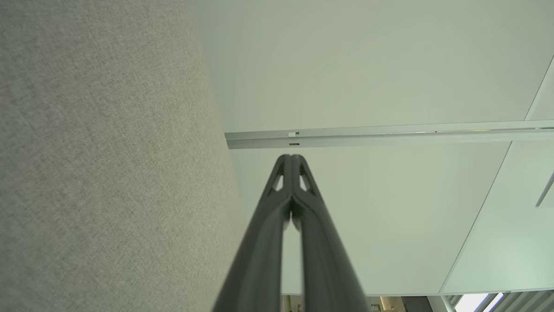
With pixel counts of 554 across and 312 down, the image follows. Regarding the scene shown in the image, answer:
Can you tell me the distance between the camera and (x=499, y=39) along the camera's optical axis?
0.52 metres

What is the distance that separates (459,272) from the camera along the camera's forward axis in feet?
3.41

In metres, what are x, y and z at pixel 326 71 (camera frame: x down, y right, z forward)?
(-0.242, 0.141, 0.632)

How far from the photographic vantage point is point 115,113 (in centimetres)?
17.4

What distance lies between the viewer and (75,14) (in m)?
0.14

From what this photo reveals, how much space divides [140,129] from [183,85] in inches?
3.86

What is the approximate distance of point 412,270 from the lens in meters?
1.08

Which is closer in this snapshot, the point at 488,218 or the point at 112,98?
the point at 112,98

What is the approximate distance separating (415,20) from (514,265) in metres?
1.23

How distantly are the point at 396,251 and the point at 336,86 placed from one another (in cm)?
82.4

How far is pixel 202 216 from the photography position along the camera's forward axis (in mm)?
318

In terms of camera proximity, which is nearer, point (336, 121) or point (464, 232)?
point (336, 121)

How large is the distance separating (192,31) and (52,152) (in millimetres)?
253

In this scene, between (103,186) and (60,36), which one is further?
(103,186)

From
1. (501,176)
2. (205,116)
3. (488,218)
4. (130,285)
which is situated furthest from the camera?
(488,218)

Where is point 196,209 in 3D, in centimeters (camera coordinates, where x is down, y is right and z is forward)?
(7.0, -10.5, 29.9)

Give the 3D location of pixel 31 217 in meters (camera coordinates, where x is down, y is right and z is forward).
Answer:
(0.034, -0.134, 0.120)

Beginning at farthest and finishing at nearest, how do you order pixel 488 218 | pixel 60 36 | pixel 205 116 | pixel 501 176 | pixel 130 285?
1. pixel 488 218
2. pixel 501 176
3. pixel 205 116
4. pixel 130 285
5. pixel 60 36

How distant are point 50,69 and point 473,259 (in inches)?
56.39

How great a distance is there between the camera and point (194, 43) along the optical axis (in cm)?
31.4

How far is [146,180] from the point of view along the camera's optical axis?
0.21m

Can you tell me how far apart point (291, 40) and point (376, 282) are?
4.004 feet

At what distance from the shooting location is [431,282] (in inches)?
44.47
